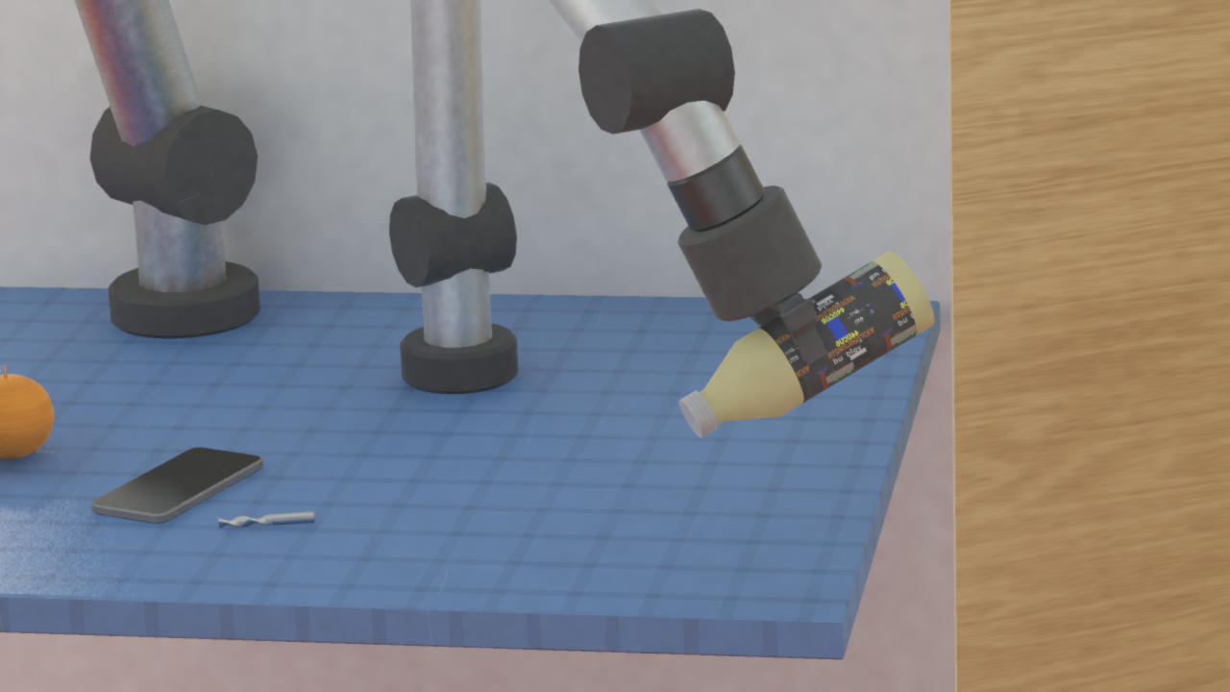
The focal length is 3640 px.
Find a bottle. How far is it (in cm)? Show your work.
Location: (845, 332)
Endpoints: (687, 420), (920, 283)
Span in the image = √((920 - 687)² + (420 - 283)²) = 270 px
True span ≈ 18.7 cm
Depth = focal length · true span / span in the image = 3640 · 18.7 / 270 = 252.1 cm
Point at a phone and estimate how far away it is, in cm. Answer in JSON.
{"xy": [177, 485], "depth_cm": 277.1}
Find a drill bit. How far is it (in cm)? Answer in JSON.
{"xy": [270, 519], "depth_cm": 270.2}
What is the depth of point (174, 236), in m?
3.155
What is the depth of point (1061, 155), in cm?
326.3
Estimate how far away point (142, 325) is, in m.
3.158
